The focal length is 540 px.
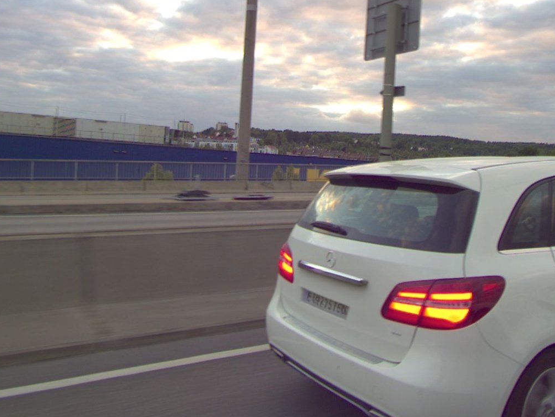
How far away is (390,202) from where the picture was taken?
7.70 feet

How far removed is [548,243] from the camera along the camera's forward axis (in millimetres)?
2757

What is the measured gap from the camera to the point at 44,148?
5214 cm

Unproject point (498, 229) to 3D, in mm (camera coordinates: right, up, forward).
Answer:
(1056, -98, 2586)

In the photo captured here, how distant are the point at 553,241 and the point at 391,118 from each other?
17.1 m

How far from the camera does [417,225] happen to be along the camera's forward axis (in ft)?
7.63

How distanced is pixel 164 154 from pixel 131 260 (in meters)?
54.6

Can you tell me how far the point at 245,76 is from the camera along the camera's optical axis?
31771 mm

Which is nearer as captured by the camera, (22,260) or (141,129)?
(22,260)

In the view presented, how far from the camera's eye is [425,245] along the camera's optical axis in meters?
2.31

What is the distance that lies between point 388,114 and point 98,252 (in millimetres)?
15628

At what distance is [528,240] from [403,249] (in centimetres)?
91

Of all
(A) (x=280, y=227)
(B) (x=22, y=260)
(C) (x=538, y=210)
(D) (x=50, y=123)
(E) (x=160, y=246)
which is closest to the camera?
(A) (x=280, y=227)

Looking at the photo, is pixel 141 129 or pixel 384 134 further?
pixel 141 129

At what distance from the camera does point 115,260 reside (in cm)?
516

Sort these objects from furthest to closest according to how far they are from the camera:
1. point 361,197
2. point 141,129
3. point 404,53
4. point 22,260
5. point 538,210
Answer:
point 141,129 > point 404,53 > point 22,260 > point 538,210 > point 361,197

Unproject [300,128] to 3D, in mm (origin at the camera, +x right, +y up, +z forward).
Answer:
(104, 338, 2354)

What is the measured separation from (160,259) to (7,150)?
5129 centimetres

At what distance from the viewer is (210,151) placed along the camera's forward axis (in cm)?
6114

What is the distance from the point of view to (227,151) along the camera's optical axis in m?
62.3

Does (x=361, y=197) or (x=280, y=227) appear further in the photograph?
(x=361, y=197)

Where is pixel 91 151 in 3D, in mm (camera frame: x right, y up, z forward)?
(-18612, 5458, 54401)

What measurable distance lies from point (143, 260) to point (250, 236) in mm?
3434
